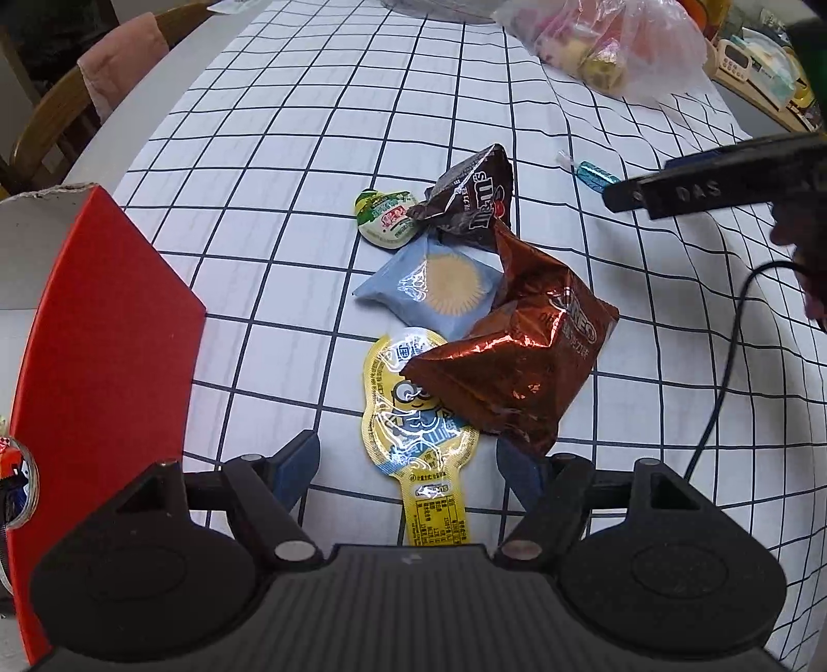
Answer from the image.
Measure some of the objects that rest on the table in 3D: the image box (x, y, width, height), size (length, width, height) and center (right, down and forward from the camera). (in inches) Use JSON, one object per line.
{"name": "green jelly candy packet", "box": [355, 189, 64, 60], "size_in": [1.6, 1.4, 0.7], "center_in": [-0.6, -2.7, 8.4]}

